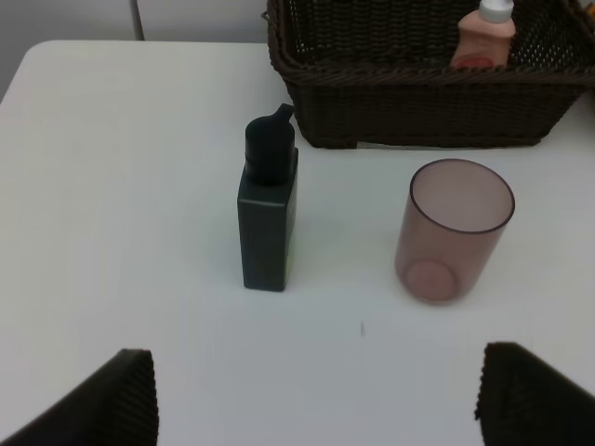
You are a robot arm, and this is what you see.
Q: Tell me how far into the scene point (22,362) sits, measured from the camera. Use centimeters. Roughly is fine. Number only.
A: 40
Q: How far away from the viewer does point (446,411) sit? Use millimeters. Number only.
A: 383
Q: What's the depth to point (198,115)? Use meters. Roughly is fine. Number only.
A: 0.58
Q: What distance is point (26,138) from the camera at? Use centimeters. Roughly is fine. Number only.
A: 55
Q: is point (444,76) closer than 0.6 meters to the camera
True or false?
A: true
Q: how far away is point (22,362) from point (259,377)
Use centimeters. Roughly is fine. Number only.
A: 17
